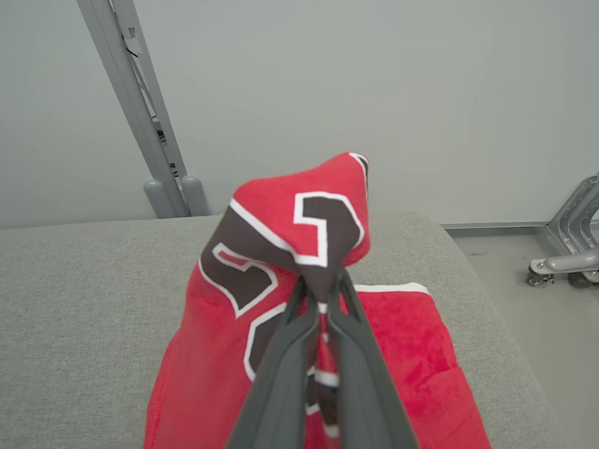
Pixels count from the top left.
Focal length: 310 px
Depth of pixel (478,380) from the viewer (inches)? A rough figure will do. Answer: From where the picture was taken, pixel (478,380) is about 10 inches away.
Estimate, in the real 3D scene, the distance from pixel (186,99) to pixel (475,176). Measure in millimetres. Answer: Measured in 3D, the distance from pixel (186,99) to pixel (475,176) is 618 millimetres.
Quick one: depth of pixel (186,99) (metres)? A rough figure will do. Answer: Along the camera's viewing axis, pixel (186,99) is 0.52 metres out.
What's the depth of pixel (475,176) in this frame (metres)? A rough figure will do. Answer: Pixel (475,176) lies at roughly 0.67 metres from the camera.
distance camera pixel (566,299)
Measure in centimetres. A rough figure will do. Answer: The depth of pixel (566,299) is 70 centimetres.
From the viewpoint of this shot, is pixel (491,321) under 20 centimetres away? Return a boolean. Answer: False
